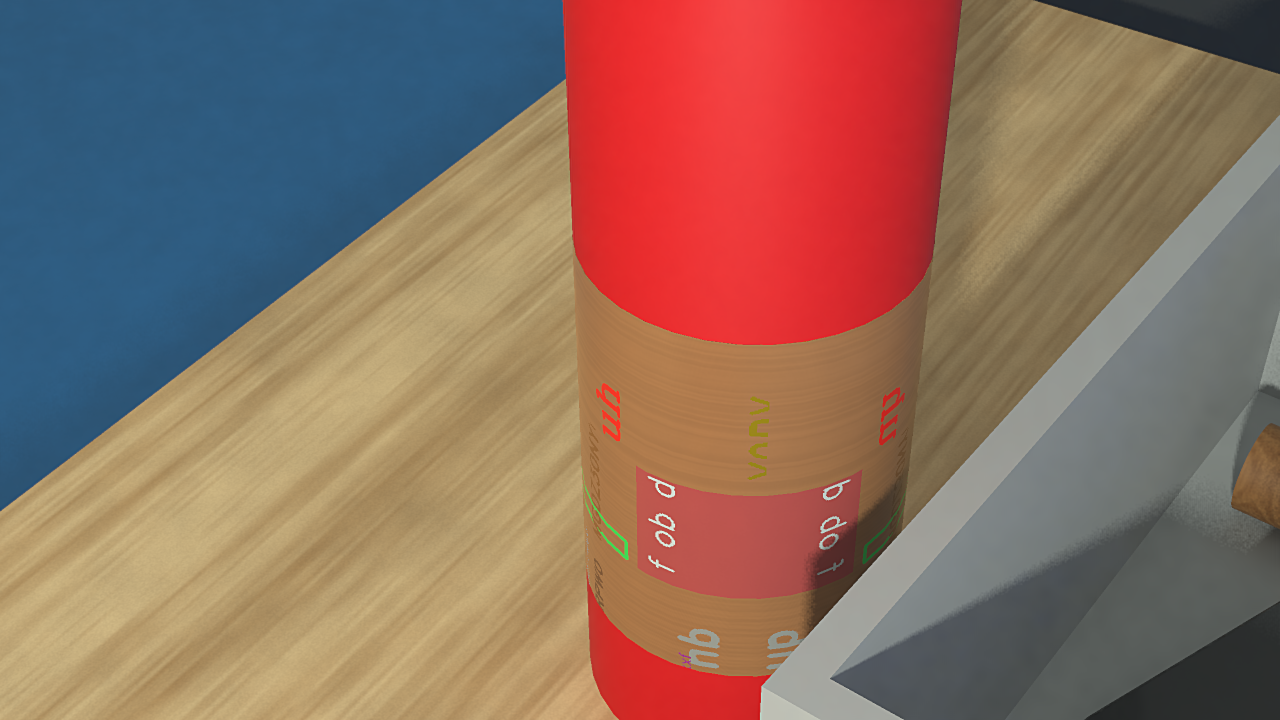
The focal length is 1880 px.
> Distance of the spot at (x=716, y=275) from the lens?
Along the camera's viewing axis, the spot at (x=716, y=275) is 41 cm out.
> how much farther is the spot at (x=245, y=90) compared to the spot at (x=576, y=50)
Along the viewing axis, the spot at (x=245, y=90) lies beyond the spot at (x=576, y=50) by 162 cm.
> Say whether the spot at (x=605, y=263) is located less than 26 cm from the camera that shot this.
No.
> checking depth order, the spot at (x=538, y=354) or the spot at (x=930, y=135) nearer the camera?
Weighing the spot at (x=538, y=354) against the spot at (x=930, y=135) for camera distance, the nearer is the spot at (x=930, y=135).
> Give me the direct distance from the spot at (x=930, y=135) to the spot at (x=245, y=90).
The spot at (x=930, y=135) and the spot at (x=245, y=90) are 171 cm apart.
> Estimate how far from the lens the spot at (x=539, y=465) is.
The spot at (x=539, y=465) lies at roughly 62 cm from the camera.
